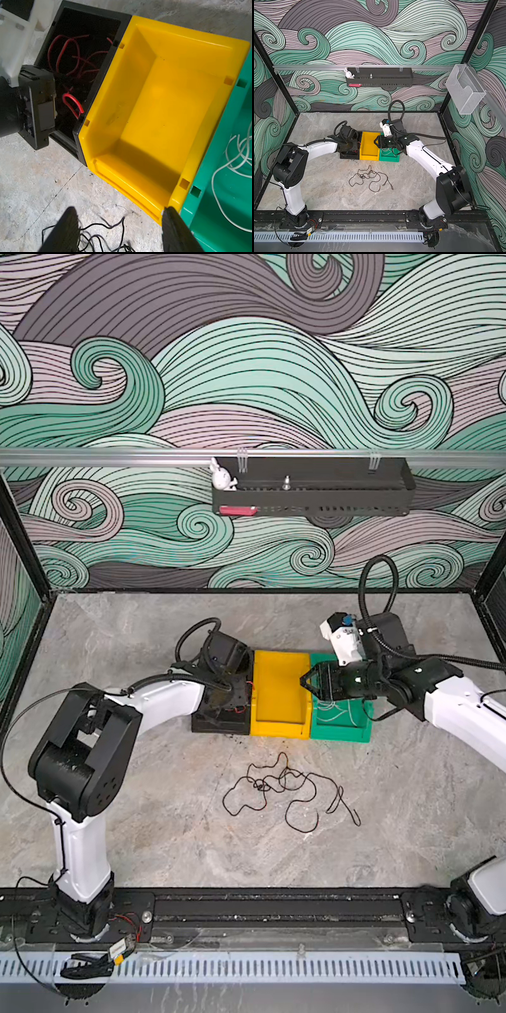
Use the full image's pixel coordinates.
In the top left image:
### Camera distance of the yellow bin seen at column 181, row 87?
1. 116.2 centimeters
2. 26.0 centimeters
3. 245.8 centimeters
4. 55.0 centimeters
2.

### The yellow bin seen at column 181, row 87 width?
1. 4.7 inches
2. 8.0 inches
1.

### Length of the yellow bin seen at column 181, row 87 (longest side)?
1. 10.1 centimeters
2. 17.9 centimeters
2.

